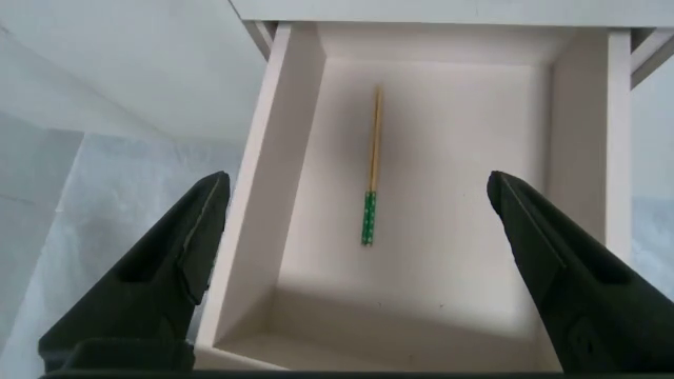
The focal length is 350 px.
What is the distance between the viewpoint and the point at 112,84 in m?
0.575

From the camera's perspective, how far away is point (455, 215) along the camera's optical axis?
43.6 centimetres

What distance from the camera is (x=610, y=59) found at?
303 mm

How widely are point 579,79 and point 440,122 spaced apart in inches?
6.14

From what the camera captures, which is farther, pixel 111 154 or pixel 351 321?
pixel 111 154

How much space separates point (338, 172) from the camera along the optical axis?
485 millimetres

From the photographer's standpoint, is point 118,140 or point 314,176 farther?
point 118,140

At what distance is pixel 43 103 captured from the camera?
2.492 feet

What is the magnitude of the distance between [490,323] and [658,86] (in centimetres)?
28.9

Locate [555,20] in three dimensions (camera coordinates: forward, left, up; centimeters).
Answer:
(26.5, -16.9, 12.9)

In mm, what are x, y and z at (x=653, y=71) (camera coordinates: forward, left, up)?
(298, -273, 101)

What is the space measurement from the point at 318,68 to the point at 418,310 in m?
0.349

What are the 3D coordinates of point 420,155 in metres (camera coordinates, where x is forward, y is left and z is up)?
(0.461, -0.113, 0.044)

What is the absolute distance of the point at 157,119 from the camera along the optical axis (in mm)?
708

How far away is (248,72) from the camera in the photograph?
0.438 meters

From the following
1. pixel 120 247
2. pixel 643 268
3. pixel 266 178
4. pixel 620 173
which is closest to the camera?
pixel 620 173

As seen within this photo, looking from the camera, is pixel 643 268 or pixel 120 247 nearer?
pixel 643 268

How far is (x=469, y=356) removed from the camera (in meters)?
0.402

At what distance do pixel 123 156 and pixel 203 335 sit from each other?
86.8cm

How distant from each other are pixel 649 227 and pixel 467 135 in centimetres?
50.9

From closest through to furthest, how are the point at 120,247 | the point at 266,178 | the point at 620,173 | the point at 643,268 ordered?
the point at 620,173
the point at 266,178
the point at 643,268
the point at 120,247

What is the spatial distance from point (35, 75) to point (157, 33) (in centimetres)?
39.1

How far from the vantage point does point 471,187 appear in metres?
0.436
